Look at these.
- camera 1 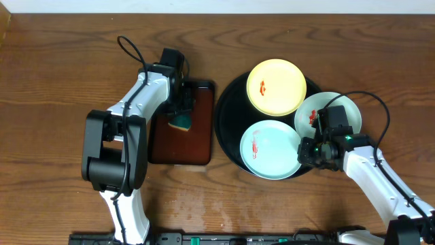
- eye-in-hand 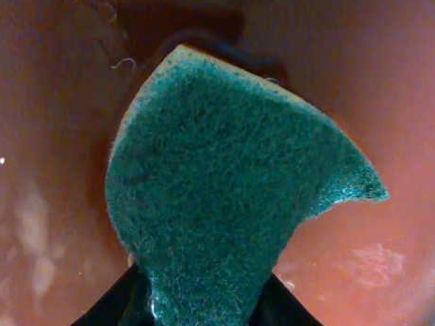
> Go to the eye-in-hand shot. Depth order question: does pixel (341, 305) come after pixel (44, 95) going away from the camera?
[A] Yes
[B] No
A
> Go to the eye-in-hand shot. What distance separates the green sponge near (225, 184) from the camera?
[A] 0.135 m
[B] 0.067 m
B
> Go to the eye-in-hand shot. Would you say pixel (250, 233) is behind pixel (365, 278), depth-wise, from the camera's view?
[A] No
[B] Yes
A
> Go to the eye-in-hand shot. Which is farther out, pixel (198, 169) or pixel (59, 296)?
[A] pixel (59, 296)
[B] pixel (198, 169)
A
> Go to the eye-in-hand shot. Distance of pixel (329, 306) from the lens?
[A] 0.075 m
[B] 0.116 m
B
